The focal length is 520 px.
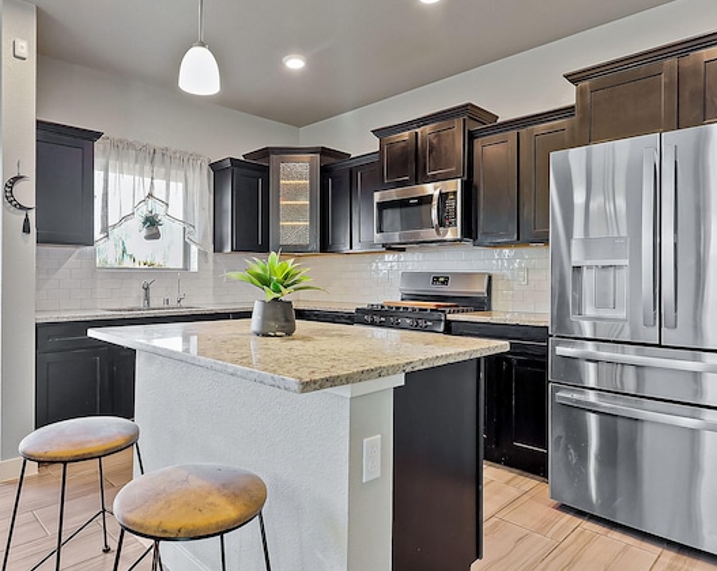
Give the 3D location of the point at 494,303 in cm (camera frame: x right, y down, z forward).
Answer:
(105, 14, 393)

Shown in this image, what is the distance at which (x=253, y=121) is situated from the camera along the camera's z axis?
5.33m

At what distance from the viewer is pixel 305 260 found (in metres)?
5.75

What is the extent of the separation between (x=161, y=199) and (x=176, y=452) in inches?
120

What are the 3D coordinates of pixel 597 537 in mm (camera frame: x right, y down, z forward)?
(1126, 1184, 2370)

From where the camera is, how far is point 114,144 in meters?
4.34

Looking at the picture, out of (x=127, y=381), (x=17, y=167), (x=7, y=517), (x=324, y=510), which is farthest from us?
(x=127, y=381)

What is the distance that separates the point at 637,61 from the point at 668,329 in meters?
1.34

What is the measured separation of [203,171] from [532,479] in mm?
3824

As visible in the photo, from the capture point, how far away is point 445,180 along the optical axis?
3.78 m

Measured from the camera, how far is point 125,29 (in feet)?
11.5

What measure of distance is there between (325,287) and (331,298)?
5.6 inches

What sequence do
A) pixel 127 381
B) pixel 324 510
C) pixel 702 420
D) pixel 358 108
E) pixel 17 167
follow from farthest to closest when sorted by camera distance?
pixel 358 108 > pixel 127 381 > pixel 17 167 > pixel 702 420 > pixel 324 510

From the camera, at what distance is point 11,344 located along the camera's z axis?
323cm

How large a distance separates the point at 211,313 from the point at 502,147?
2.64 meters

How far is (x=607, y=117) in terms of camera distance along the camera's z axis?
2577 millimetres

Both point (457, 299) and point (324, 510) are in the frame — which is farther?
point (457, 299)

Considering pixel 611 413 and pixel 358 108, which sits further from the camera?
pixel 358 108

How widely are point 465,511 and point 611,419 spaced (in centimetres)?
98

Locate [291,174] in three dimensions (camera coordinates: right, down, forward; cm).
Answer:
(-62, -105, 492)

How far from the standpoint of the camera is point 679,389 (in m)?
2.18

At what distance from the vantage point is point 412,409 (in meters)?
1.65

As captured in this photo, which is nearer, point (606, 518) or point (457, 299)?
point (606, 518)
